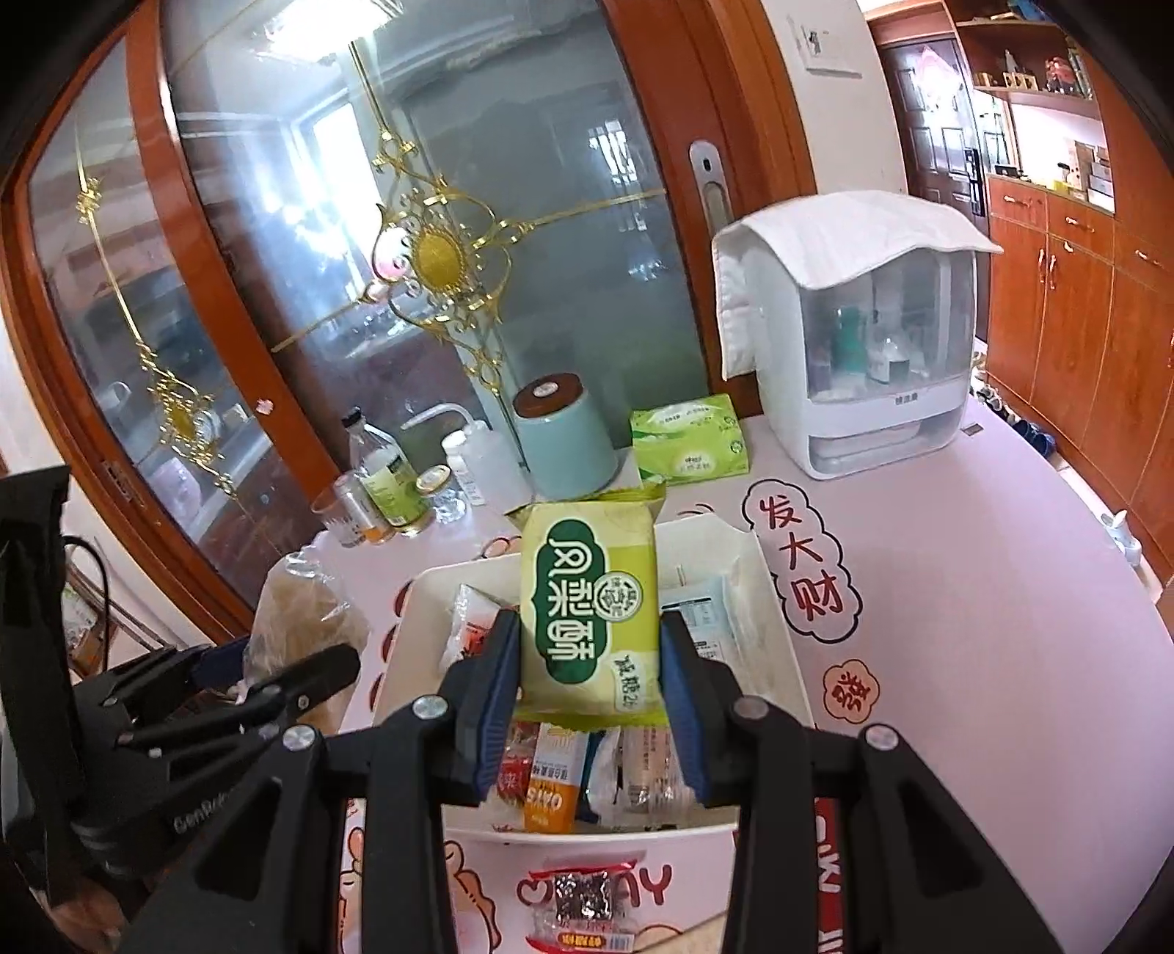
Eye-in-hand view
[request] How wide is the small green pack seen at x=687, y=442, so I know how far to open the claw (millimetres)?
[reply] 123 mm
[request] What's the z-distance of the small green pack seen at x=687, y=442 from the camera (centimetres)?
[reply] 48.8 cm
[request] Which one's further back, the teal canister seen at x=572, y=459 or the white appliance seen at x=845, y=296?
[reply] the teal canister
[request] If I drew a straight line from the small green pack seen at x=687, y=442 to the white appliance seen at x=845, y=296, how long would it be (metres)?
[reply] 0.236 m
